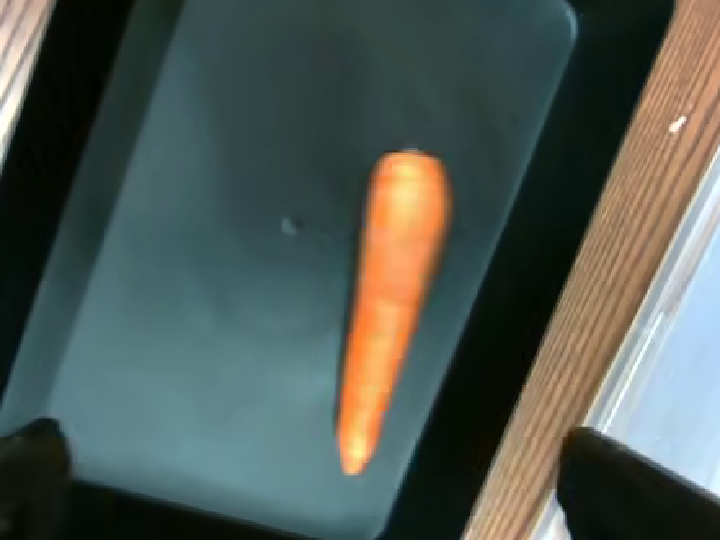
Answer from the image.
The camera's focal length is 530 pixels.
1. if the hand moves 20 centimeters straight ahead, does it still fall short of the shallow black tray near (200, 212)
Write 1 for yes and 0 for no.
0
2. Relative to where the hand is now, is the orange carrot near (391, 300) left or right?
Right
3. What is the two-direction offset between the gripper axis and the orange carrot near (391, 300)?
Right 3.0 centimeters / down 3.3 centimeters
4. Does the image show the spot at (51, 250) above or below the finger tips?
Above
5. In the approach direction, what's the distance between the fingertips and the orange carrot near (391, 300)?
11.0 centimeters
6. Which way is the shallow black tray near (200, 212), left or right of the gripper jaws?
Left
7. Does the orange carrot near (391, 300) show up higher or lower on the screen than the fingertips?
Higher
